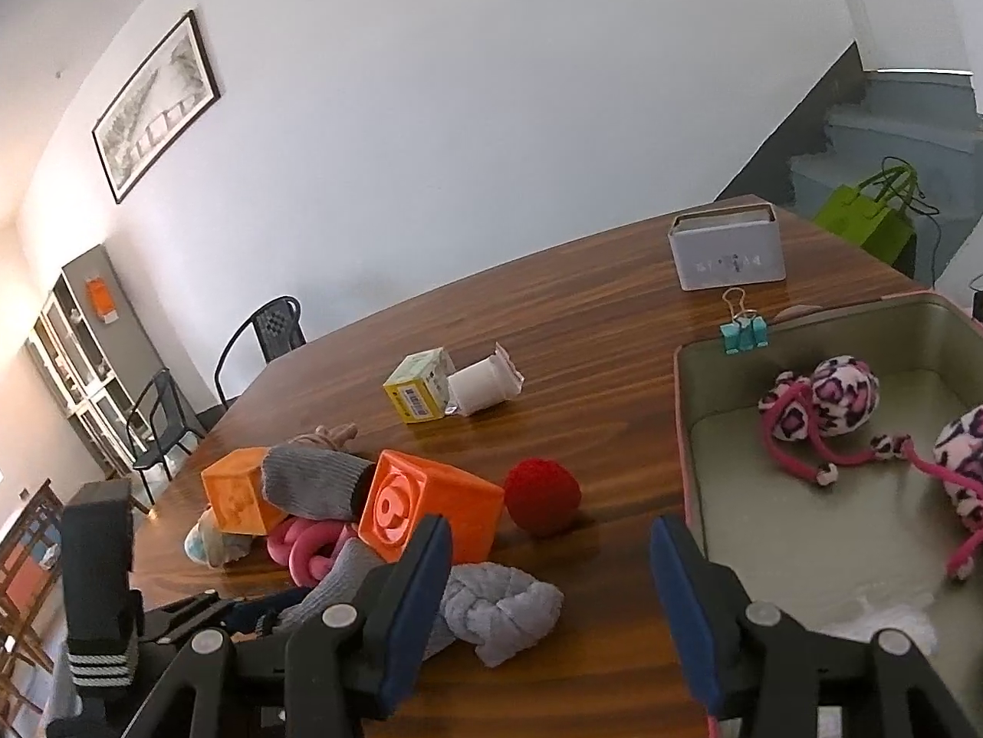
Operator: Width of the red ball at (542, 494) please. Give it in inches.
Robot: 1.6
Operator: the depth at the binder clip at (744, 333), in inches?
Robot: 9.4
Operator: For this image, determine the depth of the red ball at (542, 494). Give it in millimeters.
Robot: 238
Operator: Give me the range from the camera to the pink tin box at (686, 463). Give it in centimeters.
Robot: 18.2
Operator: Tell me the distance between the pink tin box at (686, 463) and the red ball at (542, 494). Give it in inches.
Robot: 3.3
